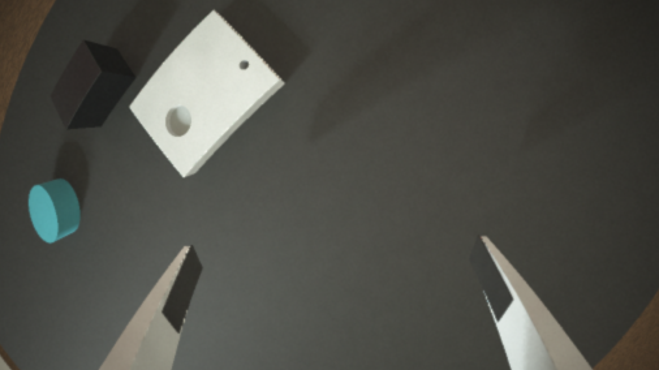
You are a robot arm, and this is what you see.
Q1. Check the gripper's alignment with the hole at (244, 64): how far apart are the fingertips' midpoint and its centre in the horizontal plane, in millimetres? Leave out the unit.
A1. 87

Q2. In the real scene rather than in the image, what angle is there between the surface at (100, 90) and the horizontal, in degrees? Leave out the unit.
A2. 90

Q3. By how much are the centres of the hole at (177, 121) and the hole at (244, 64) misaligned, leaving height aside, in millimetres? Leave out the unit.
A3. 42

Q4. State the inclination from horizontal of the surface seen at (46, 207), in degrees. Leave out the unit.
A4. 1

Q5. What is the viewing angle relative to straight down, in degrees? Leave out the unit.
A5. 11

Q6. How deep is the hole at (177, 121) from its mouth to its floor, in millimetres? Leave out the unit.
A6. 5

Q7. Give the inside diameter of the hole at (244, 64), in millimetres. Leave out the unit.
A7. 5

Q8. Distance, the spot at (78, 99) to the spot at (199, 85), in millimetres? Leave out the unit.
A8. 70

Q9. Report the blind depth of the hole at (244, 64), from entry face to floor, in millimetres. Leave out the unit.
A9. 8

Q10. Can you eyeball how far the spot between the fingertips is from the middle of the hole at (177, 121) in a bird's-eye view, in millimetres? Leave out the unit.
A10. 92

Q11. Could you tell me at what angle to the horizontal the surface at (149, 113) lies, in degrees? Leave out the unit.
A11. 0

